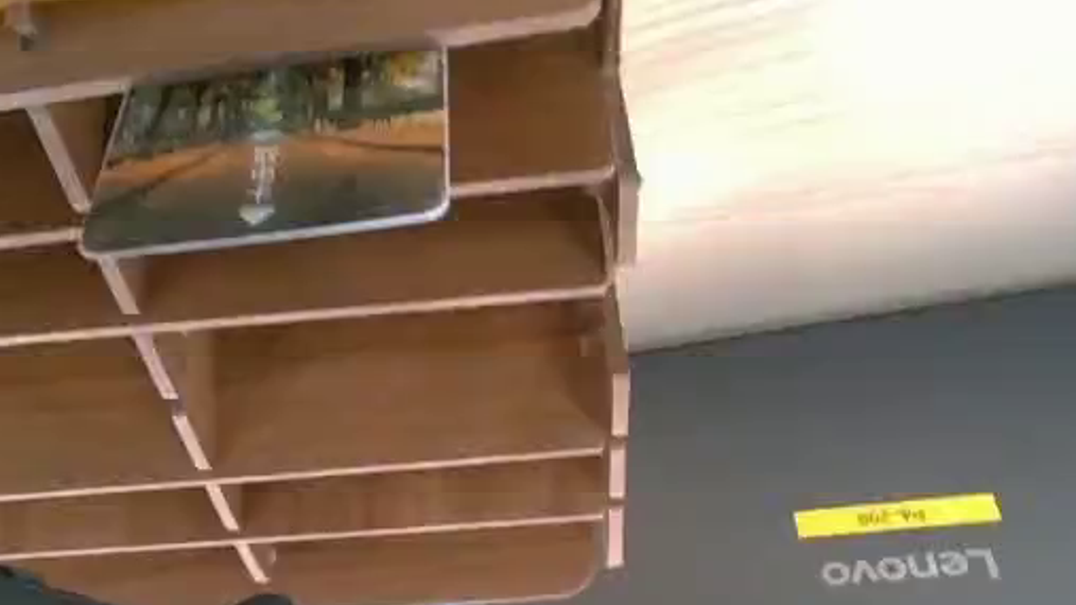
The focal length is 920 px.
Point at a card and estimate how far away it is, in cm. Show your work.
Pixel: (266, 149)
Edges: (98, 172), (448, 130)
Size in the image = √((448 - 98)² + (172 - 130)²) = 353 px
Actual size ≈ 5.4 cm
Depth = focal length × actual size / size in the image = 920 × 5.4 / 353 = 14.1 cm
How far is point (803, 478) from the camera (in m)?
0.384
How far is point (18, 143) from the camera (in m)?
0.184
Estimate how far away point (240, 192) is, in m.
0.133
